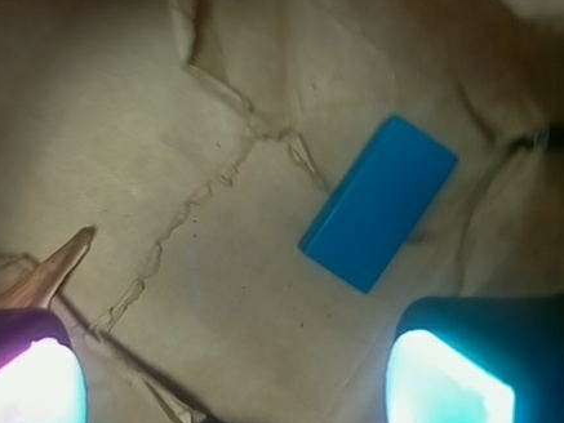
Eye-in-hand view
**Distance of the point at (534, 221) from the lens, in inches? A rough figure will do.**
about 6 inches

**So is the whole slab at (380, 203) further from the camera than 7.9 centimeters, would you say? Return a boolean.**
true

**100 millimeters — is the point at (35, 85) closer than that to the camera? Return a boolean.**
false

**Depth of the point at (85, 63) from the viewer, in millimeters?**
about 152 millimeters

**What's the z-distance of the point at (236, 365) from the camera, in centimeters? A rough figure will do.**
about 17 centimeters

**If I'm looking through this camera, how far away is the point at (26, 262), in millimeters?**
about 149 millimeters

